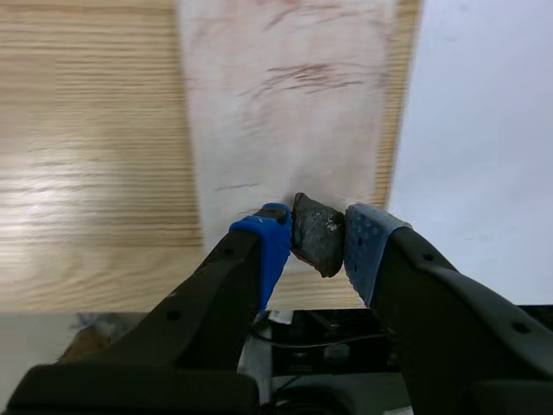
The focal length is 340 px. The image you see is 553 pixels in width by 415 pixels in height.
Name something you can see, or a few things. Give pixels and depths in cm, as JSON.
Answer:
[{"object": "dark grey mineral", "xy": [315, 236], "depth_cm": 14.3}, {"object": "white streak plate", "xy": [285, 121], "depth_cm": 10.8}]

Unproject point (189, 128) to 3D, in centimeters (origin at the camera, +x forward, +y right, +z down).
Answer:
(11.0, -2.9, -2.8)

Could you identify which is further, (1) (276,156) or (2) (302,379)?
(2) (302,379)

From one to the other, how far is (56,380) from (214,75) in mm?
84

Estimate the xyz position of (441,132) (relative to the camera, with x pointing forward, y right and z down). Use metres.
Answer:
(0.125, 0.060, -0.030)

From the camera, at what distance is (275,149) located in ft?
0.369

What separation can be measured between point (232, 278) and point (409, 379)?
64mm

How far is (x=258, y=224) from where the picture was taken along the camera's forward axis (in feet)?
0.395

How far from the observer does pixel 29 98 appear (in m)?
0.113

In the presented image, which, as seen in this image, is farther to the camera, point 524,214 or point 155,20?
point 524,214

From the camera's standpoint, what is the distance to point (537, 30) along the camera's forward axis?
4.36 inches

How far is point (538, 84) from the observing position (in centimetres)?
11.9

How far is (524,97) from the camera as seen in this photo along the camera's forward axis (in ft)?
0.395

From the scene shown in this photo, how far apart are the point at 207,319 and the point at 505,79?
12.5cm

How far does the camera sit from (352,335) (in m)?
0.404

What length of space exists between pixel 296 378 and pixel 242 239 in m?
0.348

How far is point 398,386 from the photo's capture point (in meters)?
0.417

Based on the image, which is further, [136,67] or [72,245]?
[72,245]
